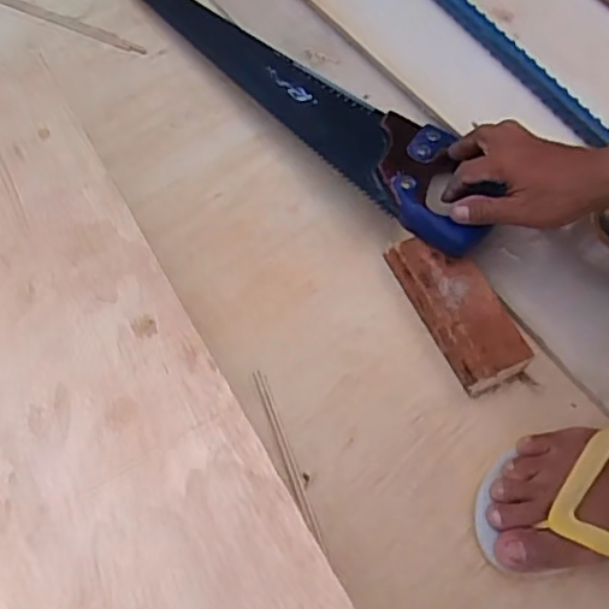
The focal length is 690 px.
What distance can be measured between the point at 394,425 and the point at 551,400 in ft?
0.48

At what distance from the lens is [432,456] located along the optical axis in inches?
22.95

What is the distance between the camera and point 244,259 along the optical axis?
2.157ft

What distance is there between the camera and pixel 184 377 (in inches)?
18.39

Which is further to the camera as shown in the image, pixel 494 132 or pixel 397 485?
pixel 494 132

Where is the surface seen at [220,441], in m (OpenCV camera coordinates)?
(-0.055, 0.089, 0.449)

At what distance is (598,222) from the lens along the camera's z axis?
2.049ft

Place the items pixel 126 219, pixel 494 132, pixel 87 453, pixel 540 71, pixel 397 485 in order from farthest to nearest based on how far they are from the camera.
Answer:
pixel 540 71 > pixel 494 132 > pixel 397 485 > pixel 126 219 > pixel 87 453

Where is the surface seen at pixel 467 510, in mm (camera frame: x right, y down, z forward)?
(131, 166, 563)

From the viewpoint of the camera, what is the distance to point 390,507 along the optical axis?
563mm

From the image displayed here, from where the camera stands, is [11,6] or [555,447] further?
[11,6]

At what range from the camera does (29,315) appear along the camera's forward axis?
0.47 metres

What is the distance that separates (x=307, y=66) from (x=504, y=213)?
305 millimetres

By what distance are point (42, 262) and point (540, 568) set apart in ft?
1.44

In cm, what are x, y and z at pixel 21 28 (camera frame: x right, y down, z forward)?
(-31.6, -30.8, 75.3)

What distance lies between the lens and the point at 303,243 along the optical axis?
66.7 centimetres

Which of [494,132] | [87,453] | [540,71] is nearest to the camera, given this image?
[87,453]

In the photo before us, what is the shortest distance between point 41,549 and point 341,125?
1.597ft

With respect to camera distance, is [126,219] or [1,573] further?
[126,219]

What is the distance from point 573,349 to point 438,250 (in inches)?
5.95

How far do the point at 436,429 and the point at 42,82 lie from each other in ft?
1.47

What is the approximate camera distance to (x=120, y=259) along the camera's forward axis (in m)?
0.50

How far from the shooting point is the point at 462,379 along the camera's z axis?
0.61 m
